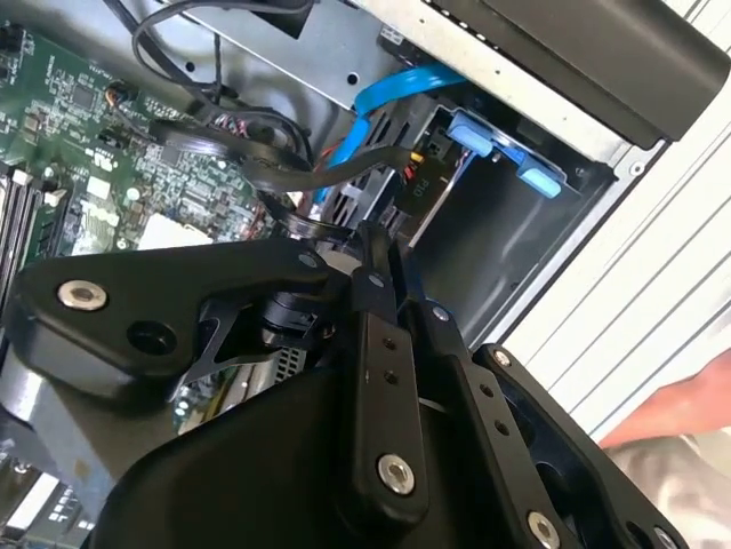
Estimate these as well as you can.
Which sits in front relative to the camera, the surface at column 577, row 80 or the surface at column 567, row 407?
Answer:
the surface at column 577, row 80
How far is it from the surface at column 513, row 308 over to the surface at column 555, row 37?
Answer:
around 10.0 cm
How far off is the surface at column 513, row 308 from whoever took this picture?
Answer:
around 18.7 cm
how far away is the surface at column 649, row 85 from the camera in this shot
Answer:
around 14.3 cm
